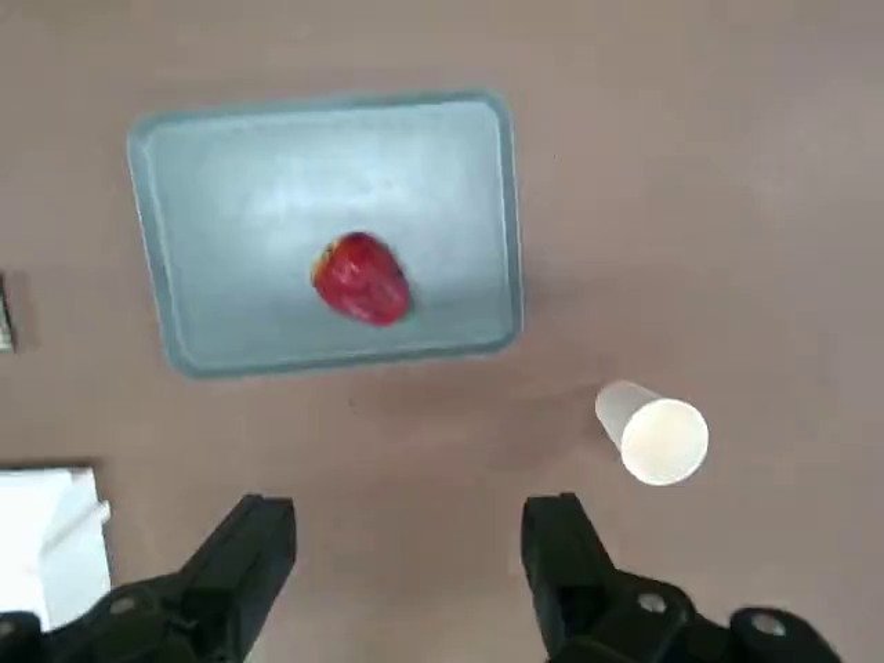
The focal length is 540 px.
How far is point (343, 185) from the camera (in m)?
0.50
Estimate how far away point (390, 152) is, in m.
0.50
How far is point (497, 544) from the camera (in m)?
0.59
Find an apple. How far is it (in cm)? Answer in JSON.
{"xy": [361, 278], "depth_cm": 45.7}
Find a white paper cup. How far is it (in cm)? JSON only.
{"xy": [654, 435], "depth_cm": 46.3}
